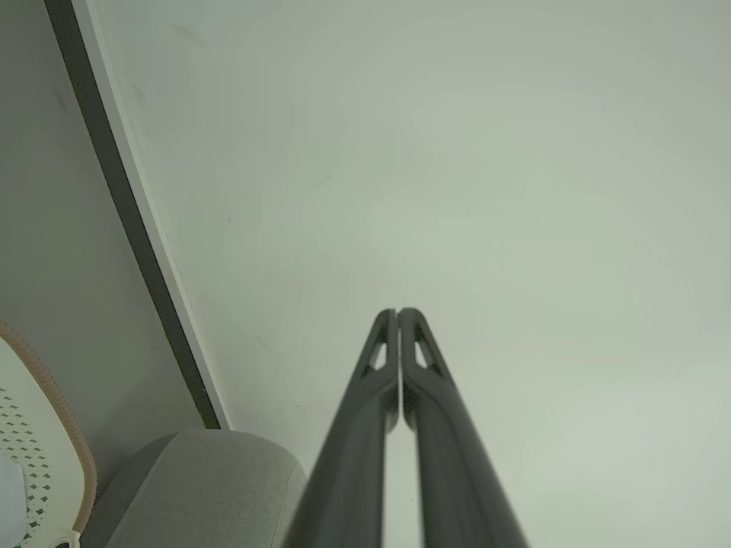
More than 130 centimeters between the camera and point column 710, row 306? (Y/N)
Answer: N.
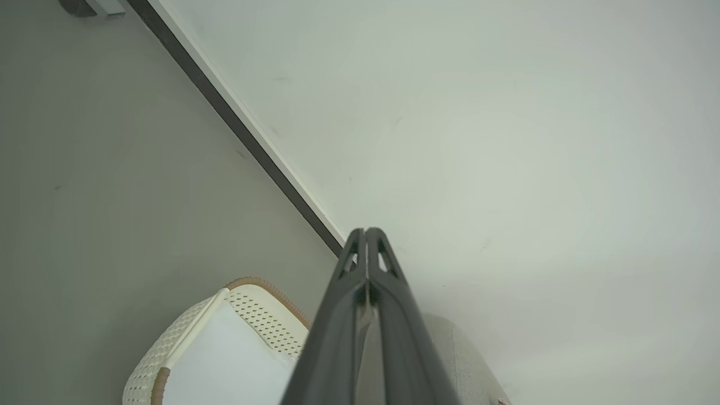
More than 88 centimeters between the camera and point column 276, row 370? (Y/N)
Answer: N.
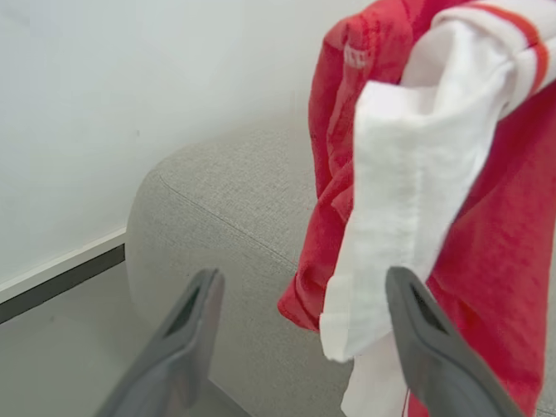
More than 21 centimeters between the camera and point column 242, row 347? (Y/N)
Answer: Y.
